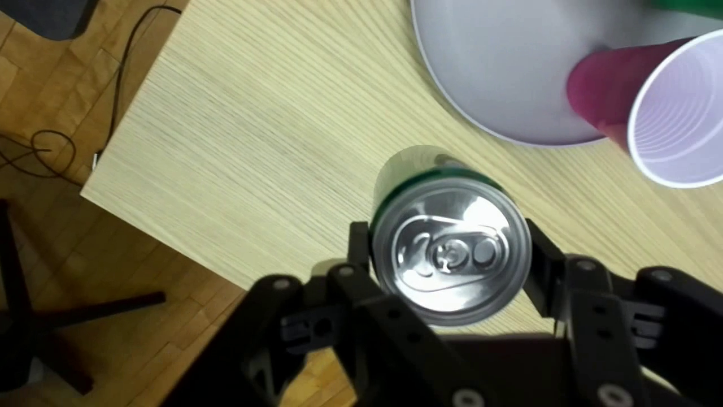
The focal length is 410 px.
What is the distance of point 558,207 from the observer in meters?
0.400

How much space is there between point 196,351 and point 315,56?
134.2 cm

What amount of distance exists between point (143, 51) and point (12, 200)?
60.8 centimetres

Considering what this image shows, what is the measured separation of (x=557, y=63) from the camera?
1.121 ft

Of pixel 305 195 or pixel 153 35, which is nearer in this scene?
pixel 305 195

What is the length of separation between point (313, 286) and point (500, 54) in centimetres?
28.8

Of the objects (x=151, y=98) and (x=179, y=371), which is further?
(x=179, y=371)

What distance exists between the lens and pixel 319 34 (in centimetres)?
33.3

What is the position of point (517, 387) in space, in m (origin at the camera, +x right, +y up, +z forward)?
(0.031, -0.037, 0.084)

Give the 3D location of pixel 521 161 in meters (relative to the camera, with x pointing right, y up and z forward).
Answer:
(0.143, 0.039, 0.380)

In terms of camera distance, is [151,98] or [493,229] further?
[151,98]

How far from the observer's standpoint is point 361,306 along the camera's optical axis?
0.100 meters

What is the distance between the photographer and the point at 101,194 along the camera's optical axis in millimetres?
391

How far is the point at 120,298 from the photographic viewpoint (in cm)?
131.3

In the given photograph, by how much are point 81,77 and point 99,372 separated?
1.028 m

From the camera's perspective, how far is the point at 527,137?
365mm

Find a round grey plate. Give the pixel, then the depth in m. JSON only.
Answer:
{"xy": [485, 68], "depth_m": 0.343}

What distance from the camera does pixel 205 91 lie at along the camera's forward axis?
0.351 metres
